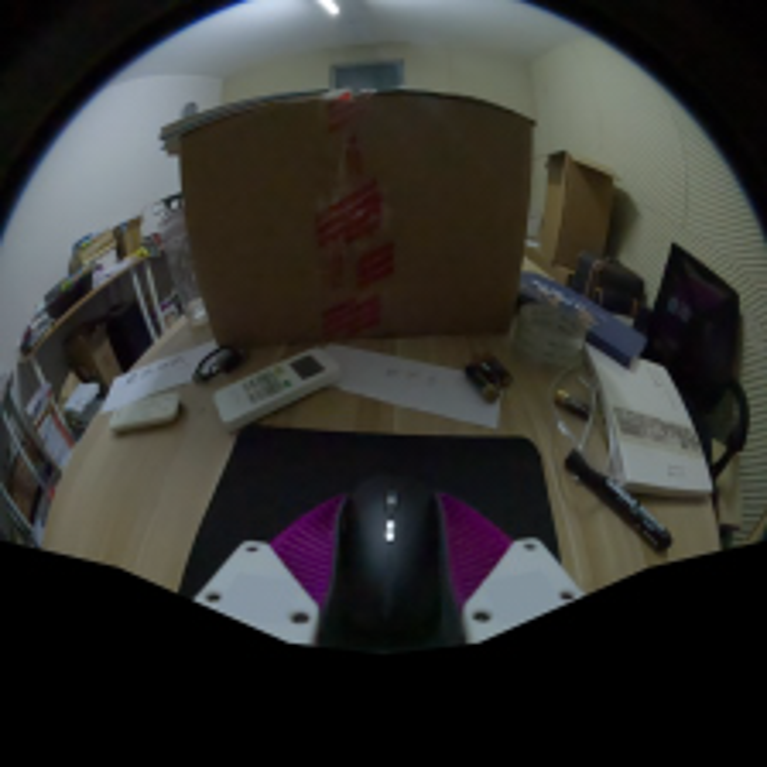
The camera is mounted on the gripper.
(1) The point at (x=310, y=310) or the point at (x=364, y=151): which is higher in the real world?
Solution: the point at (x=364, y=151)
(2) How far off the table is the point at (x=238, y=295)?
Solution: about 0.081 m
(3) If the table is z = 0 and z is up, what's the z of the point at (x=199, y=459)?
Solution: about 0.000 m
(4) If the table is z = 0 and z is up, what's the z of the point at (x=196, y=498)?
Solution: about 0.000 m
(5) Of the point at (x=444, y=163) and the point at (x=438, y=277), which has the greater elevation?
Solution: the point at (x=444, y=163)
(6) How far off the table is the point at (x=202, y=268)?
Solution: about 0.124 m
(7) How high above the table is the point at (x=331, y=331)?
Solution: about 0.019 m
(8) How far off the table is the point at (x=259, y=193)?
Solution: about 0.199 m
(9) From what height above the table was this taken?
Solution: about 0.196 m
